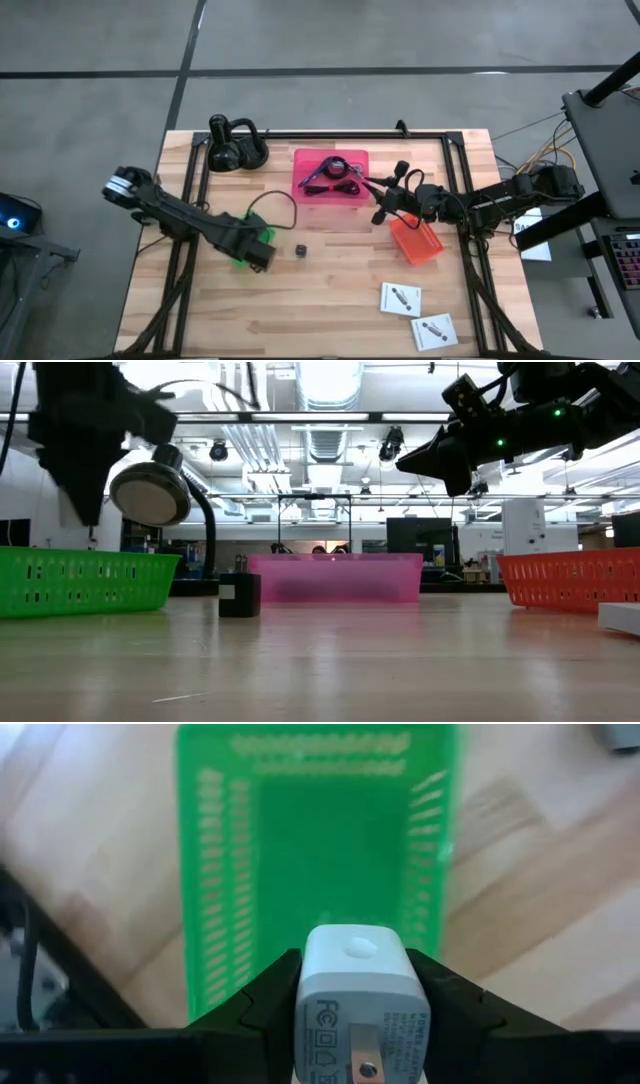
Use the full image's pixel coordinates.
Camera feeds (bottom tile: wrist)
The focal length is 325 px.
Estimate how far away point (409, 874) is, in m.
0.18
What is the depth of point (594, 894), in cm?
16.7
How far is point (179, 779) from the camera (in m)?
0.14
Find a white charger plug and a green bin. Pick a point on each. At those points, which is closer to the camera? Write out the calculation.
White charger plug: at (352, 1005), depth ≈ 7.5 cm
Green bin: at (315, 854), depth ≈ 18.6 cm
Compare the depths: 7.5 < 18.6
Closer: white charger plug
